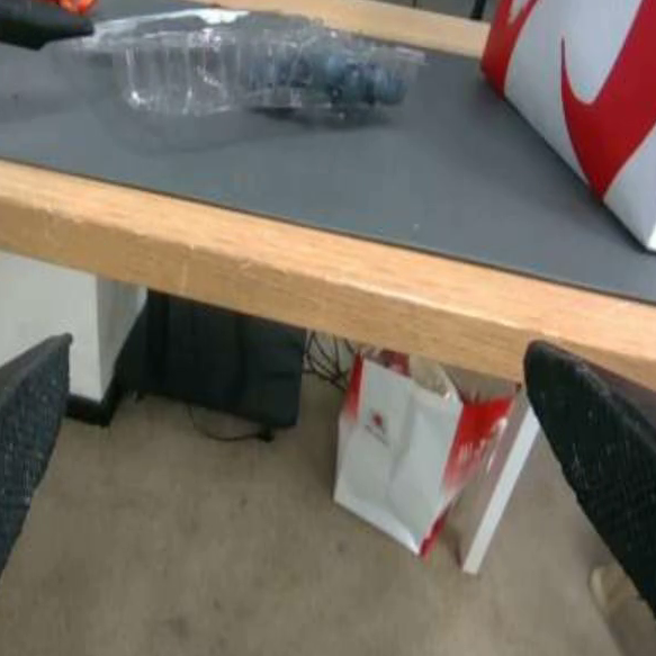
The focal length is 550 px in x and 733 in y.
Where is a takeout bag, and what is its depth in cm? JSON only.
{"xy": [418, 429], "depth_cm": 106.8}
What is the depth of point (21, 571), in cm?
105.2
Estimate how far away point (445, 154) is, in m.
0.364
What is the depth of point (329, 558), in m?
1.164
